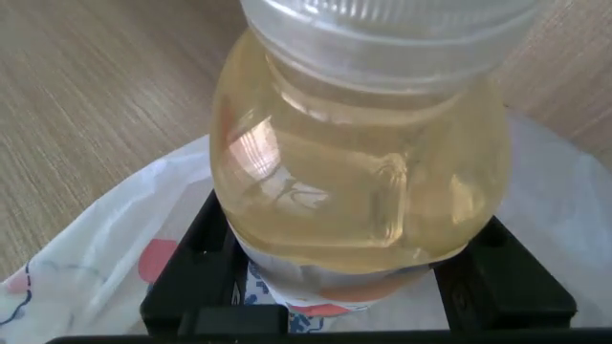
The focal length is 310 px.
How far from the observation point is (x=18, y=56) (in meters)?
0.227

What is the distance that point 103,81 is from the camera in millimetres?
228

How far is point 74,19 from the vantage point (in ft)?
0.830

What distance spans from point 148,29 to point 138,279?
207 mm

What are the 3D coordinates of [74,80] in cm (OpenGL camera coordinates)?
(-16.6, 6.5, -22.4)

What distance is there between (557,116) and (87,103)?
311 millimetres

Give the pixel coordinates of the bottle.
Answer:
[359,182]

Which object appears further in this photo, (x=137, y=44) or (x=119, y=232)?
(x=137, y=44)

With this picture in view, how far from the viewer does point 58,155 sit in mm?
195

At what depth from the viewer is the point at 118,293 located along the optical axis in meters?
0.153

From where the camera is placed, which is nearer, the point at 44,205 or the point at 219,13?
the point at 44,205

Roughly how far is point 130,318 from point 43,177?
0.106m

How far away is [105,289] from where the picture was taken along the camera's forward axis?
0.498 feet

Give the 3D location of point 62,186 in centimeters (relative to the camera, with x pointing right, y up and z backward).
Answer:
(-14.5, -1.0, -18.6)

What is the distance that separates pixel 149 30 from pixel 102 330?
22.6 cm

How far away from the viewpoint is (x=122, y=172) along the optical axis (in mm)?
195

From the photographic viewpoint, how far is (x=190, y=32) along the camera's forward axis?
26.4 cm

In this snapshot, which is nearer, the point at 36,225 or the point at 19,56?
the point at 36,225
